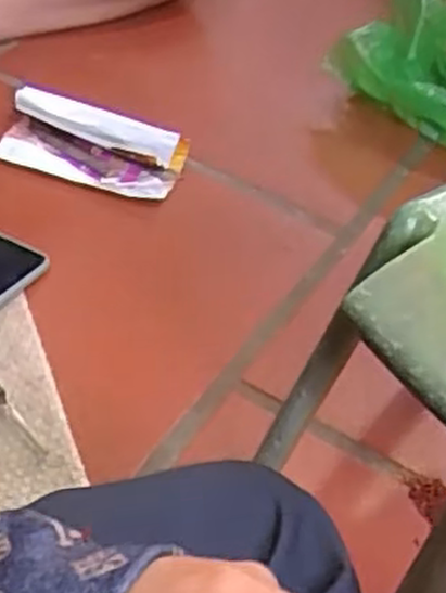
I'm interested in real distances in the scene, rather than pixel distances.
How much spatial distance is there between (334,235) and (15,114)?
375mm

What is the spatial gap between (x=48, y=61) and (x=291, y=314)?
52.4 cm

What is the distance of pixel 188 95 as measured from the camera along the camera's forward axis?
1.131m

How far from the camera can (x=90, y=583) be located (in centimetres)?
17.2

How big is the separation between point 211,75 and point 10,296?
492mm

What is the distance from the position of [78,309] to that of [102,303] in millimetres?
24

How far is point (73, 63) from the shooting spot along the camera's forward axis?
110.3 cm

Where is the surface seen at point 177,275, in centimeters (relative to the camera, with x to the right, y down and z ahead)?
(-4.5, -1.9, 85.2)

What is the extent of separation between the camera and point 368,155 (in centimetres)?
104.0

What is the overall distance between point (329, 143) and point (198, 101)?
197mm

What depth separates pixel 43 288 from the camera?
81.8cm

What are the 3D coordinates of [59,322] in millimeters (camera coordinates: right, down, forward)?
(-160, 27, 835)

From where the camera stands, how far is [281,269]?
2.847 feet

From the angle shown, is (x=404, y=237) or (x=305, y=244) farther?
(x=305, y=244)

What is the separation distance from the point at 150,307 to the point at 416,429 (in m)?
0.292

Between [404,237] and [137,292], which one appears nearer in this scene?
[404,237]

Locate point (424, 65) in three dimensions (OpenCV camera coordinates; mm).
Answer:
(239, -271, 1043)

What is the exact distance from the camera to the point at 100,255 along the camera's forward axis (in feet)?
2.725

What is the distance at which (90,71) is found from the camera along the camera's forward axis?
1.110m

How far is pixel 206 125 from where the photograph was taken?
3.672 feet
